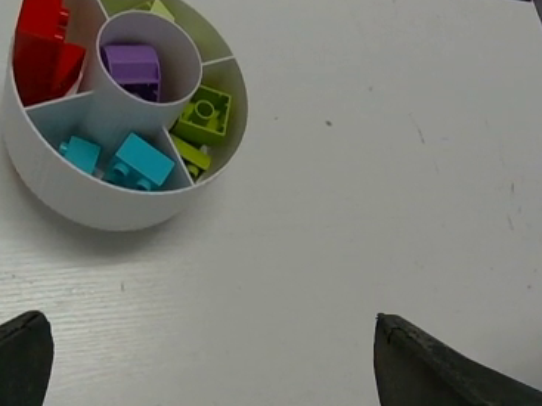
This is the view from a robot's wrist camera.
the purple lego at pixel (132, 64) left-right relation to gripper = left
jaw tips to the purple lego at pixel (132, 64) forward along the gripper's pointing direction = 22.9 cm
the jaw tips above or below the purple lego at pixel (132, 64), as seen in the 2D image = below
